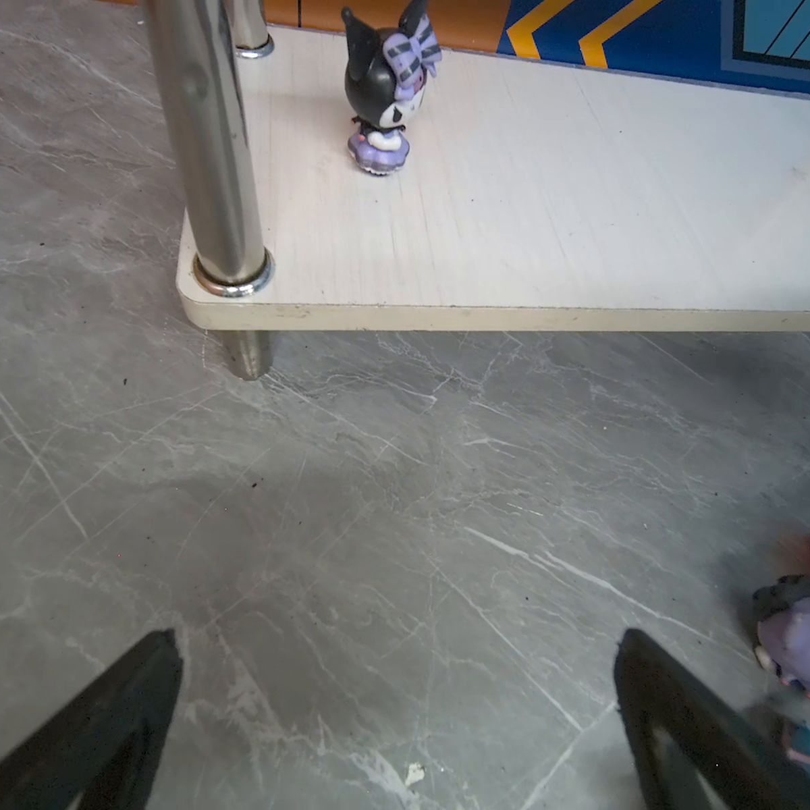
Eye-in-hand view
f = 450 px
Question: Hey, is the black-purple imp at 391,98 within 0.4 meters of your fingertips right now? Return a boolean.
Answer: True

